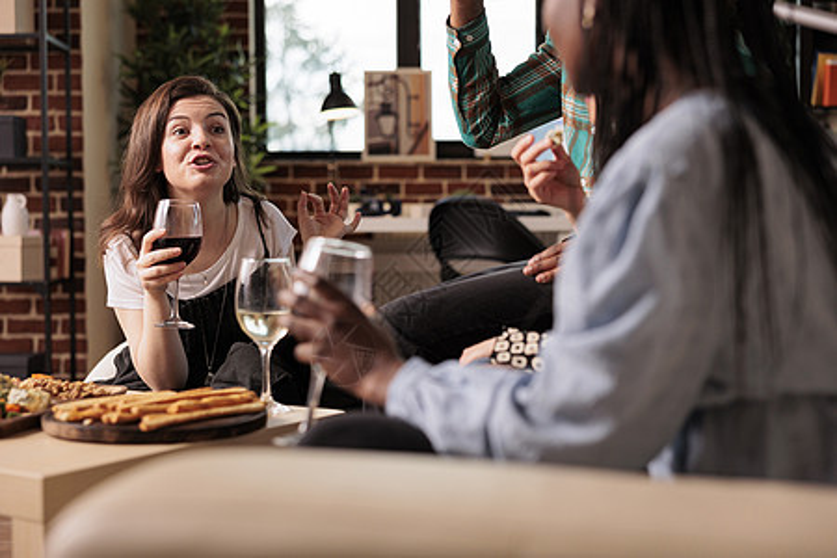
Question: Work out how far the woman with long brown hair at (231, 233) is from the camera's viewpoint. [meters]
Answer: roughly 3.19 meters

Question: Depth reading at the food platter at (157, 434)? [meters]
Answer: roughly 2.12 meters

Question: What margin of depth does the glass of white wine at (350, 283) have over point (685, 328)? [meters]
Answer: roughly 0.24 meters

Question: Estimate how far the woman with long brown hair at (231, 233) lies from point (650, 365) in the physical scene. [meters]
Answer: roughly 1.80 meters

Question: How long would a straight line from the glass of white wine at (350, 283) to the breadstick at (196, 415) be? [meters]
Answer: roughly 0.50 meters

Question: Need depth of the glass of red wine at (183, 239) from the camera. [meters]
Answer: roughly 2.48 meters

